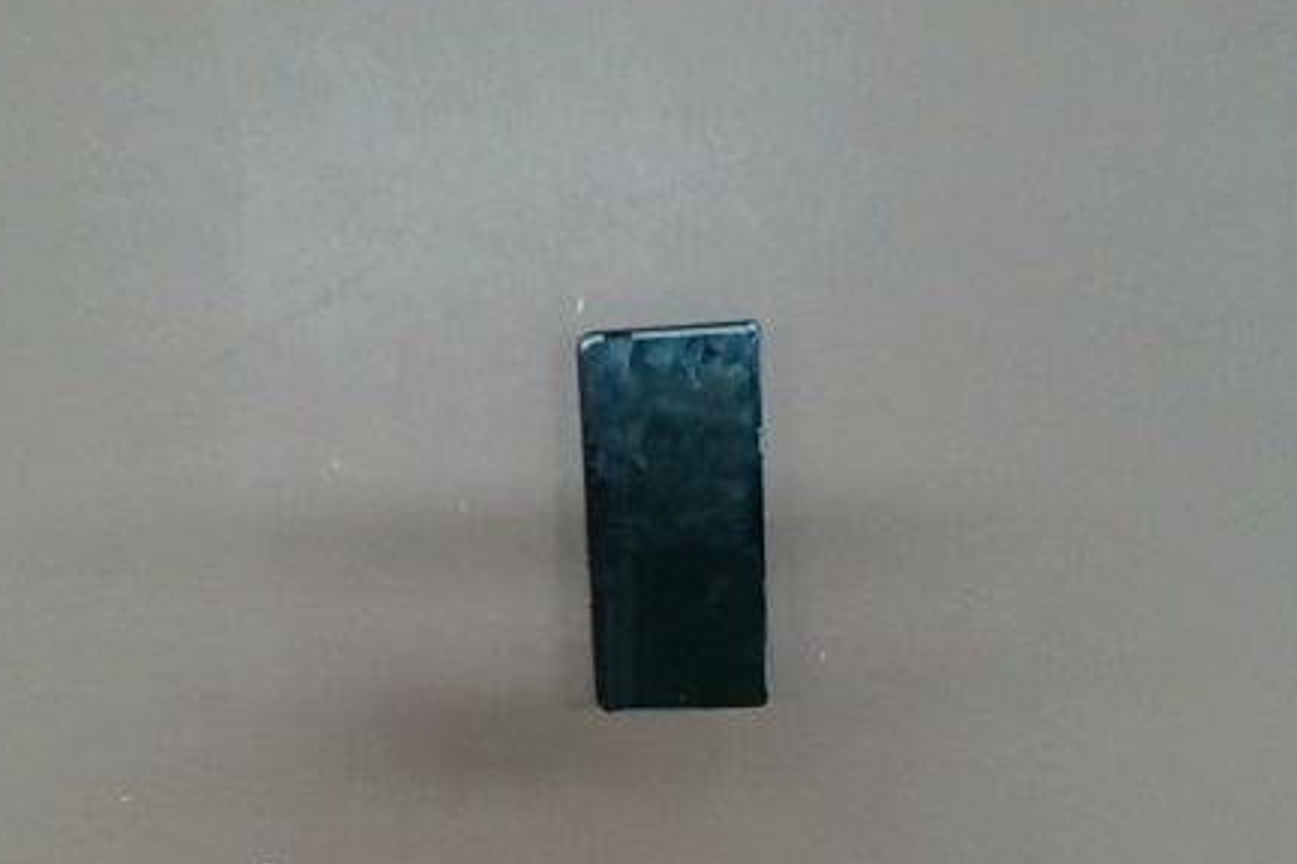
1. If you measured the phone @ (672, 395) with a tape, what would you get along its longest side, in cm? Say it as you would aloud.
Fifteen centimetres.
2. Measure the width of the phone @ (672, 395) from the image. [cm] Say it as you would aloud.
Seven centimetres.
